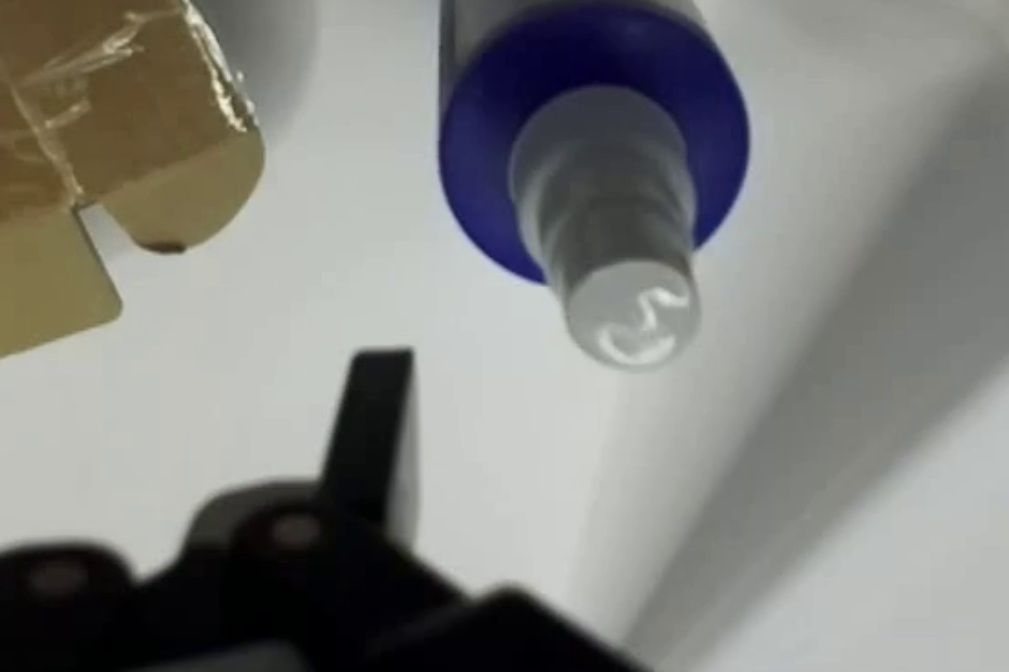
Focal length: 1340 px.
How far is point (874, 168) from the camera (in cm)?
37.2
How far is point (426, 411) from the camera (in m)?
0.40
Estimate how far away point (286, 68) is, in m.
0.35
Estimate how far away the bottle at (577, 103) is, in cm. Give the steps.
Actual size ≈ 4.7 cm
Edges: (443, 103), (743, 103)
Size in pixels = 743 - 443 = 300 px
Depth = focal length × actual size / size in pixels = 1340 × 4.7 / 300 = 21.0 cm
